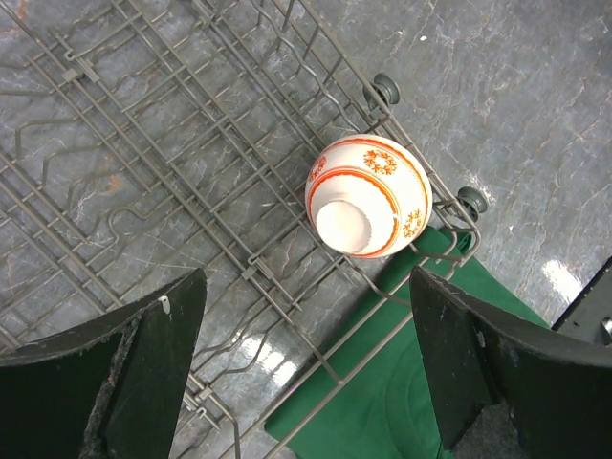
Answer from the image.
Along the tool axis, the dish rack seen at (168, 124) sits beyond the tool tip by 21.7 centimetres.
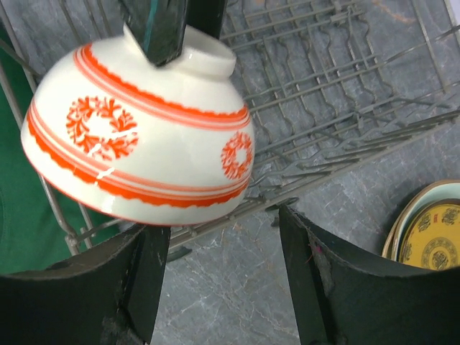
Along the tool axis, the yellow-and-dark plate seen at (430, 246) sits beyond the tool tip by 6.6 centimetres.
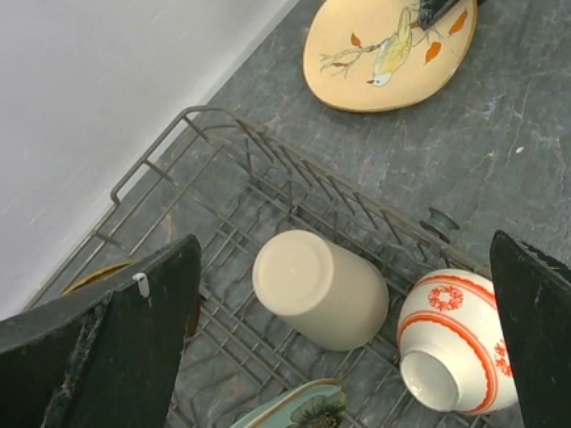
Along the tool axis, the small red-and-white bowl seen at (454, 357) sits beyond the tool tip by 4.8 centimetres.
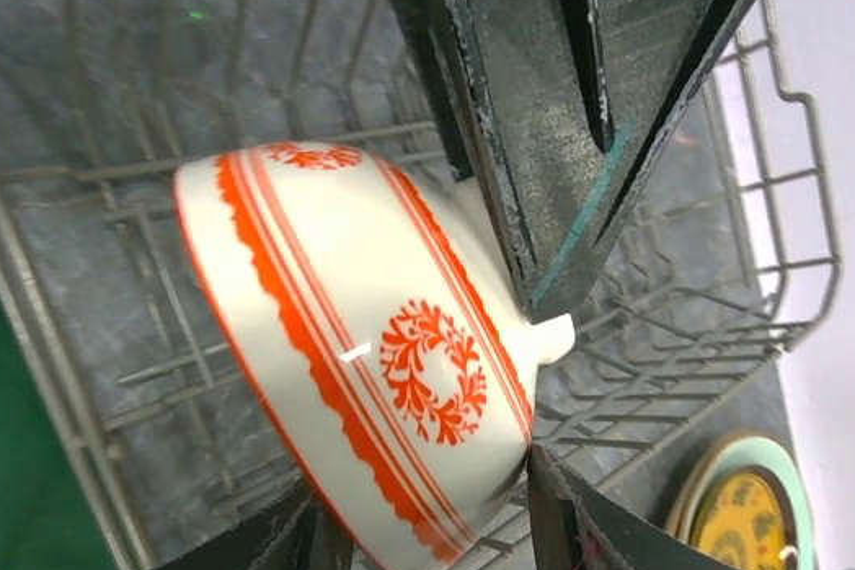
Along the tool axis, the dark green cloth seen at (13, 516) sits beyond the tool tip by 1.0 centimetres.
